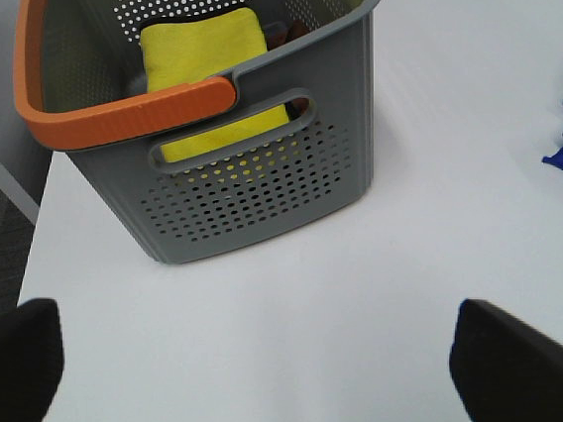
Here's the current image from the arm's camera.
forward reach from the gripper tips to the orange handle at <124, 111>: 18.6 centimetres
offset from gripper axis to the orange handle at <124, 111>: 7.6 centimetres left, 2.2 centimetres up
